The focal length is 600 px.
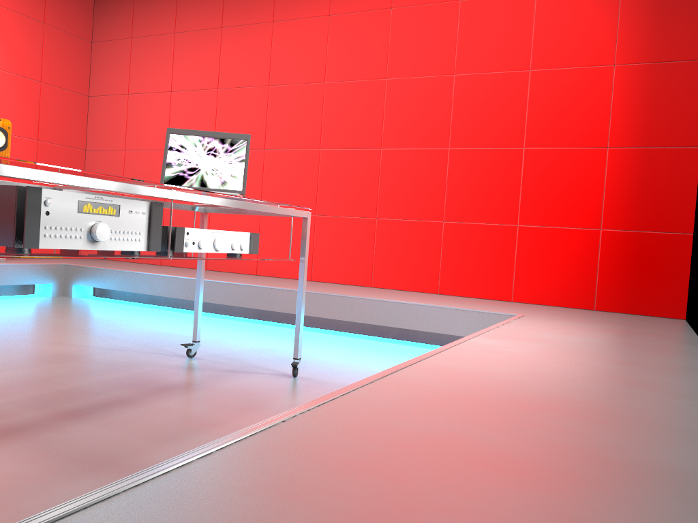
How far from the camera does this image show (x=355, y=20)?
14.5 feet

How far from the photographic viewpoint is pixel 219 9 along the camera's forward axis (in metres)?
4.97

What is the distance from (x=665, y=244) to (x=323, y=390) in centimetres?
241

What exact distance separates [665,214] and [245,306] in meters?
2.60

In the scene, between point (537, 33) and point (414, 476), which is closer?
point (414, 476)

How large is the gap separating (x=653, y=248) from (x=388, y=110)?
77.2 inches

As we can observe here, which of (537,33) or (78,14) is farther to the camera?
(78,14)

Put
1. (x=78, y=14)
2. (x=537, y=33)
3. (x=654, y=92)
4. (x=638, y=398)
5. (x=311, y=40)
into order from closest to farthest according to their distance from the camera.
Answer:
(x=638, y=398)
(x=654, y=92)
(x=537, y=33)
(x=311, y=40)
(x=78, y=14)

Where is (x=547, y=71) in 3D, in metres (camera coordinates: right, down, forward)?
(1.26, -1.21, 3.84)

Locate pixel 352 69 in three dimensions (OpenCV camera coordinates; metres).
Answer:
(0.02, -1.41, 4.44)

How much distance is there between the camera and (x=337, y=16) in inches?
177

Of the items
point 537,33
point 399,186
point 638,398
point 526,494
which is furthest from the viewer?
point 399,186

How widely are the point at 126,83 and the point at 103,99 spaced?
31cm

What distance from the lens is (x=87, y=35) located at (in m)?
5.56

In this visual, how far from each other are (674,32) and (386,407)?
11.2 ft

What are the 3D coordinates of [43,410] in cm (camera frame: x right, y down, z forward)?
(-91, 44, 180)

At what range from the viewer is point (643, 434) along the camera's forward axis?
110 cm

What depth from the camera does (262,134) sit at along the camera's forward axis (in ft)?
15.7

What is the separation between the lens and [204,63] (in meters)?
5.04

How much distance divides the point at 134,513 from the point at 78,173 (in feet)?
3.49

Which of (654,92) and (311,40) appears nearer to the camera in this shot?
(654,92)

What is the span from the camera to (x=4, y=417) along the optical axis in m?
1.71

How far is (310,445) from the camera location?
916 millimetres
